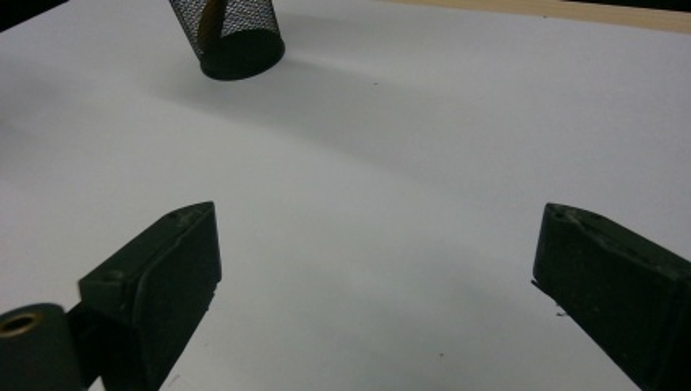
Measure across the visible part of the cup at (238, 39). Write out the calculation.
Real span ≈ 7.7 cm
Edges: (189, 39), (281, 39)
Span in pixels = 281 − 189 = 92 px
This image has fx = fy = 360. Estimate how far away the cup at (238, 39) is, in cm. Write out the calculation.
Distance = focal length × real span ÷ span in pixels = 360 × 7.7 ÷ 92 = 30.1 cm
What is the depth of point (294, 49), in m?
0.34
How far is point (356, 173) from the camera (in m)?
0.23
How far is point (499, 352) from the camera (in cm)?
15.4
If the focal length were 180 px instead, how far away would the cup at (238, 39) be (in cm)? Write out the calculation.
Distance = focal length × real span ÷ span in pixels = 180 × 7.7 ÷ 92 = 15.1 cm
